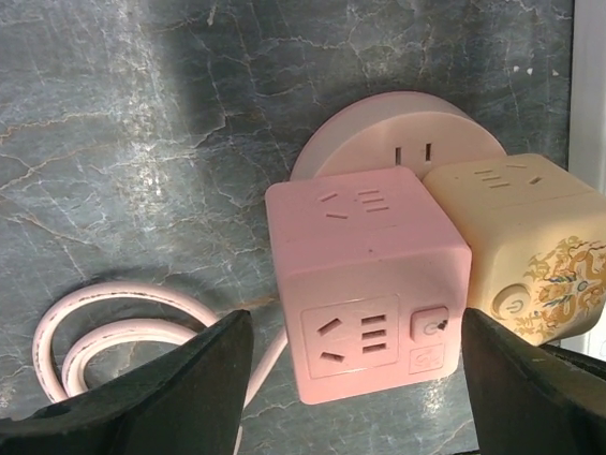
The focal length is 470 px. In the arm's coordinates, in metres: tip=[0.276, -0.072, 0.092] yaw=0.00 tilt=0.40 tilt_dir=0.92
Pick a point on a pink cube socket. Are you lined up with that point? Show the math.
Pink cube socket: at (371, 252)
Going straight down, the gripper lands at: (355, 317)
Error right in the picture ≈ 0.004 m
Error up in the picture ≈ 0.026 m
Picture right, in the arm's axes = (cos(yaw), sin(yaw)) = (cos(0.00), sin(0.00)) = (1.000, 0.000)
Picture up, in the arm's axes = (-sin(yaw), cos(yaw)) = (0.000, 1.000)
Move = error right × picture right + error up × picture up = 0.004 × (1.000, 0.000) + 0.026 × (0.000, 1.000) = (0.004, 0.026) m
New position = tip + move = (0.276, -0.072) + (0.004, 0.026) = (0.280, -0.046) m
Length of the move = √(0.004² + 0.026²) = 0.026 m
Lined up (within 0.02 m)? 0.026 ≥ 0.02, so no
